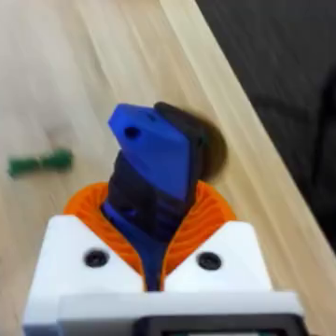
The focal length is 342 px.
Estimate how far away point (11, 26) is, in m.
0.628
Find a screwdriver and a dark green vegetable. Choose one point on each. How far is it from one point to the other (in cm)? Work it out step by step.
Screwdriver: pixel (152, 168), depth ≈ 15.7 cm
Dark green vegetable: pixel (39, 163), depth ≈ 53.6 cm
Gap across the image ≈ 16.7 cm
Depth gap = 53.6 - 15.7 = 37.9 cm
Distance = √(gap across the image² + depth gap²) = √(16.7² + 37.9²) = 41.4 cm
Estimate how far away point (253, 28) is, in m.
1.810
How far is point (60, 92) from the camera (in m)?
0.605
